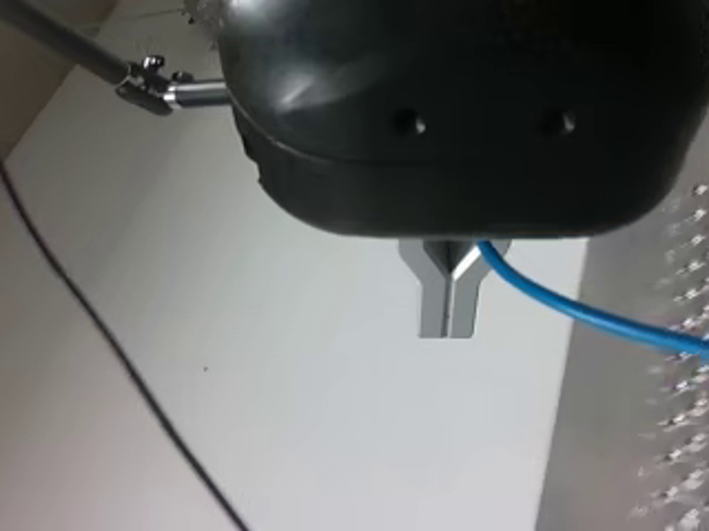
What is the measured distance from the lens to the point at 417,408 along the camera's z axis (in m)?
0.42

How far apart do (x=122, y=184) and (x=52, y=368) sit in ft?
0.70

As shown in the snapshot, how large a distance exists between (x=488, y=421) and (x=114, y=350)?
329 mm

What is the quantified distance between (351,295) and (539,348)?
0.508 ft

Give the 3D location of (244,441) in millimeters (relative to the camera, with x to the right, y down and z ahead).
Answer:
(-74, 119, 457)

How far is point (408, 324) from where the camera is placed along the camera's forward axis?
0.46m

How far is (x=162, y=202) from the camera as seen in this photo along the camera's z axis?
0.67 metres

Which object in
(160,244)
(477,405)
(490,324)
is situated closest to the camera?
(477,405)

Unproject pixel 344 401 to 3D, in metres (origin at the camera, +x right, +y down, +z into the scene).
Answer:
(-0.007, 0.090, 0.442)

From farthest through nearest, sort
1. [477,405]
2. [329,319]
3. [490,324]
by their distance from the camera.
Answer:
[329,319], [490,324], [477,405]

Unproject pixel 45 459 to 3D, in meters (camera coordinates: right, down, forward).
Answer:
(-0.234, 0.148, 0.525)

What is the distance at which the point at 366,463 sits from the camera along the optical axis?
0.41 meters

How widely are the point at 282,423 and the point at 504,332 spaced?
0.522 feet

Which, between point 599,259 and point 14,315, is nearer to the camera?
point 599,259

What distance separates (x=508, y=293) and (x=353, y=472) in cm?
15.4

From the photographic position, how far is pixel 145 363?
544 mm

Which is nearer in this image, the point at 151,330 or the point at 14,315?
the point at 151,330

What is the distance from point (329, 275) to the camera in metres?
0.53

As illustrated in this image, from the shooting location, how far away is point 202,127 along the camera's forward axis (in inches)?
28.28

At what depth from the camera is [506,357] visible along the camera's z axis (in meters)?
0.41

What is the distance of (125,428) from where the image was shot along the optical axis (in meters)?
0.51

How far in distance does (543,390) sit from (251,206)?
327mm
